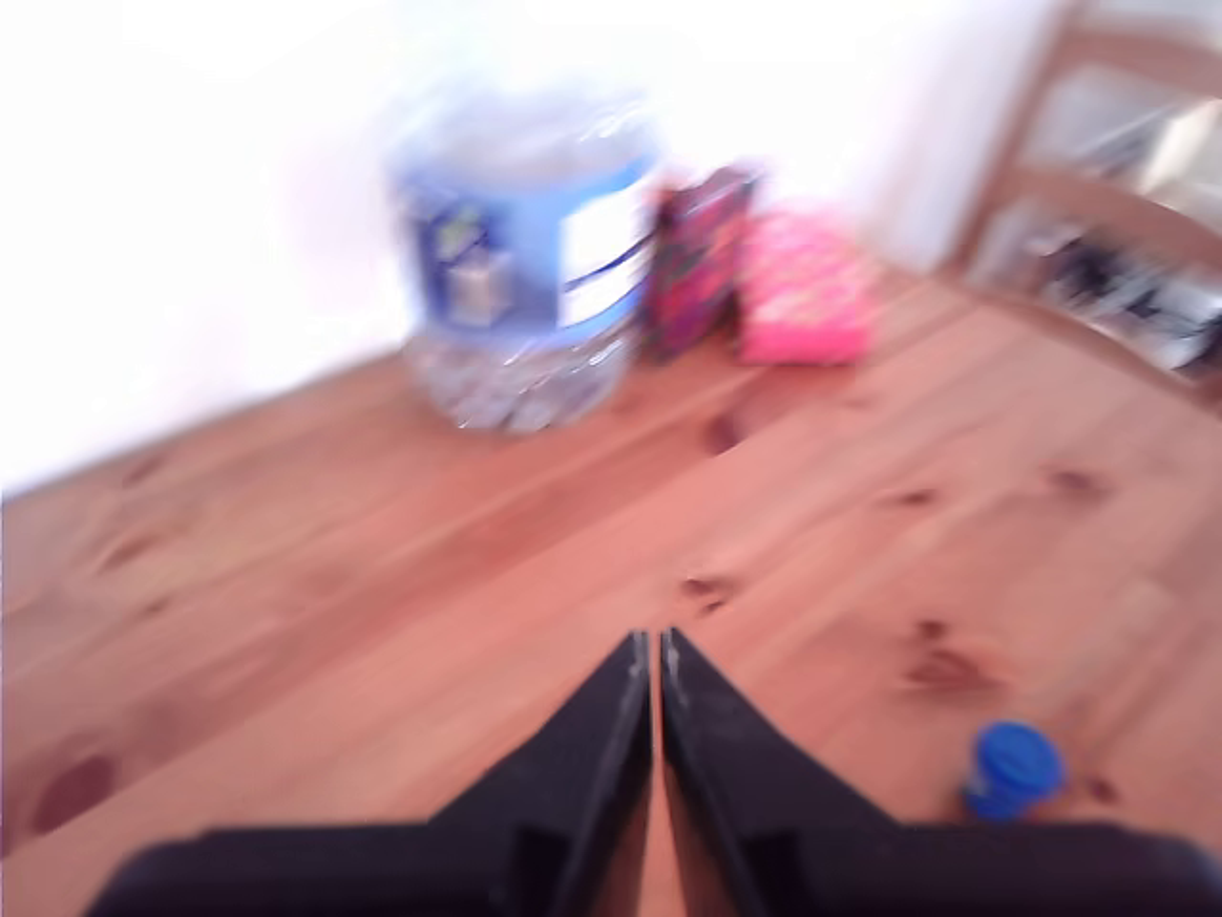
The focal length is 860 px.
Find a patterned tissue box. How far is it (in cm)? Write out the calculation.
Position in the image: (697, 258)
Endpoints: (669, 358), (714, 170)
Size in pixels = √((714 − 669)² + (358 − 170)²) = 193 px
Real size ≈ 13.5 cm
Distance from the camera = focal length × real size ÷ size in pixels = 860 × 13.5 ÷ 193 = 60.2 cm
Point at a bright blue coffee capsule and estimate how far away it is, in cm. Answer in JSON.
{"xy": [1011, 768], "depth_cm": 36.8}
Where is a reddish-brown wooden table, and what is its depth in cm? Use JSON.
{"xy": [382, 612], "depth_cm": 46.8}
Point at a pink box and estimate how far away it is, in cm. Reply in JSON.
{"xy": [806, 291], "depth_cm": 66.5}
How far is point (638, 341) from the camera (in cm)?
64.3
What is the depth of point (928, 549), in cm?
52.0
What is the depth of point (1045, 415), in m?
0.623
